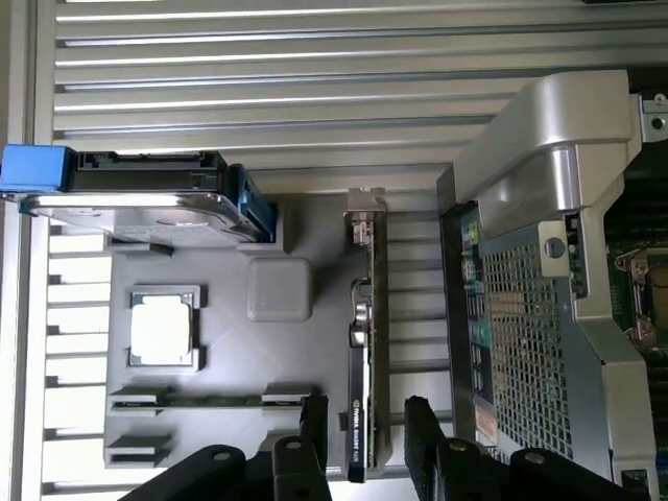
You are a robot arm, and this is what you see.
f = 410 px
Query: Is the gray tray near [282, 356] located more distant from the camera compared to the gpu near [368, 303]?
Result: Yes.
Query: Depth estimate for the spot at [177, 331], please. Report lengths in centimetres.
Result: ~30.3 centimetres.
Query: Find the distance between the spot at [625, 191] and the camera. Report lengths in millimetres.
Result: ~314 millimetres.
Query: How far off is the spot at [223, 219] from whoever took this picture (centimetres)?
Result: ~21.2 centimetres.
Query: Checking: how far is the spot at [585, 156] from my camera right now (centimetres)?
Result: ~16.6 centimetres.
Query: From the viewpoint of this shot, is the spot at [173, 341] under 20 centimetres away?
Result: No.
